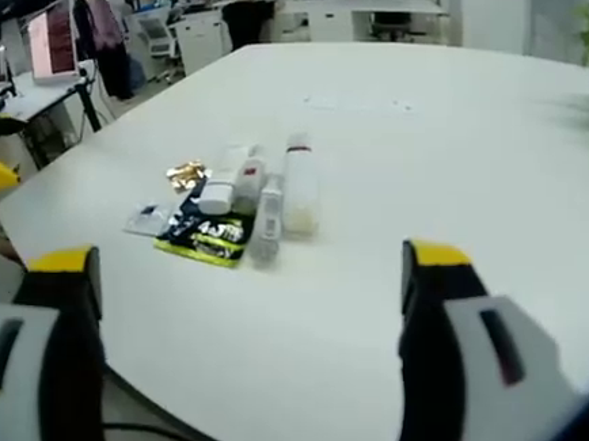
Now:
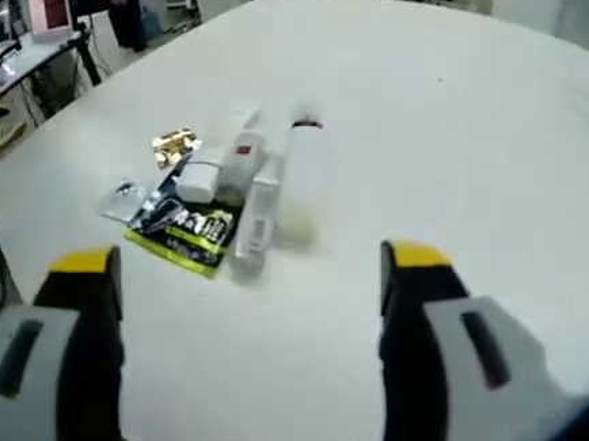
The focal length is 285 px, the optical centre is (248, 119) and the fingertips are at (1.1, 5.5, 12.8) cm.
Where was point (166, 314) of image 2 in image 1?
[199, 300]
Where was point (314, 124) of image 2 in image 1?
[305, 148]
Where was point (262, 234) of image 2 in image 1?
[274, 229]
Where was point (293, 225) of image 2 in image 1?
[297, 223]
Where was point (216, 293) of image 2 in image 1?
[238, 281]
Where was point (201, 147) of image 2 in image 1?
[213, 174]
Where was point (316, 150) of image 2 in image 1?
[311, 167]
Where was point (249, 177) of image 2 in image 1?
[257, 190]
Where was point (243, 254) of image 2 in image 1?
[260, 246]
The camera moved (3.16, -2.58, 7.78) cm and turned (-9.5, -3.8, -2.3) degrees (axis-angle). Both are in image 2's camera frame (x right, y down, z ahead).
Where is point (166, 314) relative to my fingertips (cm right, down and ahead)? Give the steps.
Same point in image 1: (199, 300)
Lens distortion: too large to triangulate
Estimated depth: about 19.1 cm
Right of the camera: about -6.9 cm
Down from the camera: about 16.4 cm
Offset = (right, down, depth) - fingertips = (-6.9, 16.4, 19.1) - (1.1, 5.5, 12.8) = (-8.0, 10.9, 6.3) cm
Between the fingers? no
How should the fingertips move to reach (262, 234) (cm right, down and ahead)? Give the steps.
Same point in image 1: (274, 229)
Lens distortion: small
With the camera's turn undone = (274, 229) rotated by (9.5, 3.8, 2.3) degrees = (288, 179)
Shift in y = 179 - 234 = -55 px
Pixels from centre = 179 - 119 = 60 px
Depth = (focal length * move down - pixels from centre * move ahead) / shift = (285 * (-2.58) - 60 * 7.78) / (-55) = (-735.3 - 466.8) / (-55) = -1202.1 / (-55) = 21.9 cm
Right of the camera: about 1.2 cm
Down from the camera: about 9.3 cm
Offset = (right, down, depth) - fingertips = (1.2, 9.3, 21.9) - (1.1, 5.5, 12.8) = (0.1, 3.8, 9.1) cm
Between the fingers? no
